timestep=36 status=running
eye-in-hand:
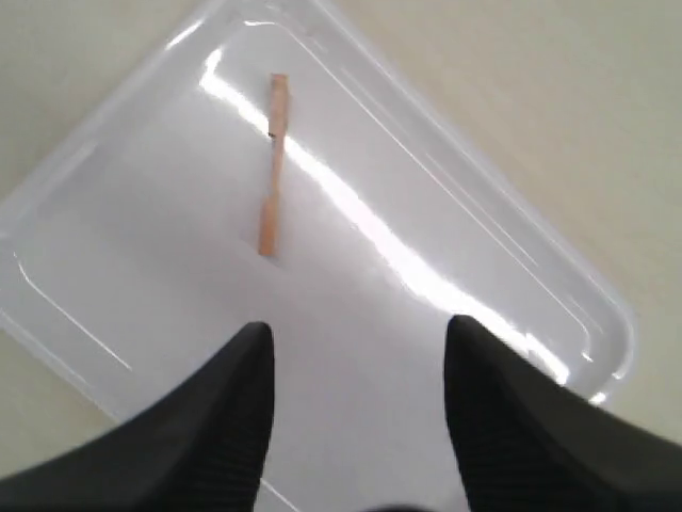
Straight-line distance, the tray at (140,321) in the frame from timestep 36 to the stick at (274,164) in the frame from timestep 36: 90 millimeters.
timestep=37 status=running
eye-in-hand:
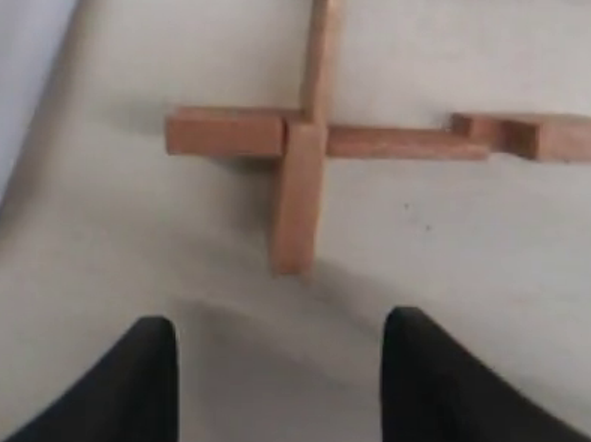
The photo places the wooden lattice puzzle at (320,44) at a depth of 118 millimeters.
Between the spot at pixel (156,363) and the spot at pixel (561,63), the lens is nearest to the spot at pixel (156,363).
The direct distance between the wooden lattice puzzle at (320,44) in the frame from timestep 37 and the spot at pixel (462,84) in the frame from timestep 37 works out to 35 millimeters.
